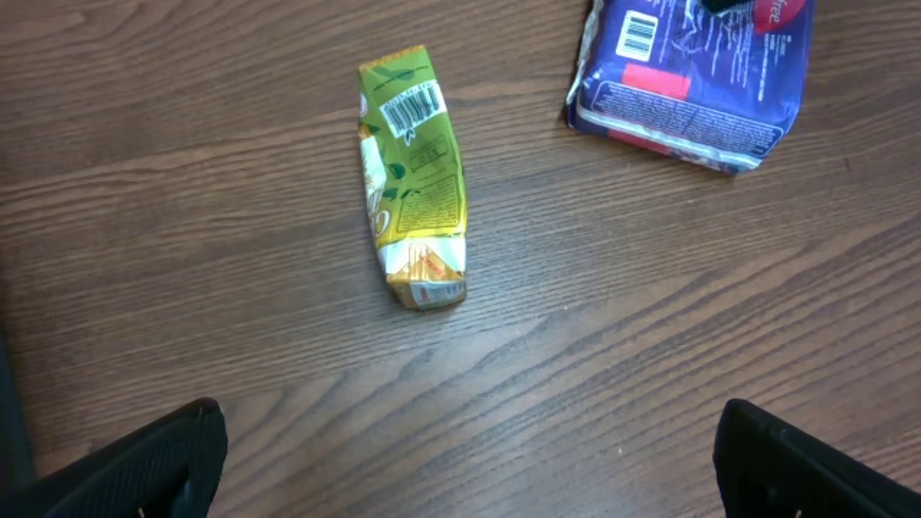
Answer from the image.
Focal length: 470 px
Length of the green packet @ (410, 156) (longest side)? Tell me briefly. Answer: Along its longest axis, the green packet @ (410, 156) measures 13.5cm.
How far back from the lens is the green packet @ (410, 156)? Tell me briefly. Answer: The camera is separated from the green packet @ (410, 156) by 23.9cm.
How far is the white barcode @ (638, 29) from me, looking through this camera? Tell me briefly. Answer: The depth at the white barcode @ (638, 29) is 28.0cm.
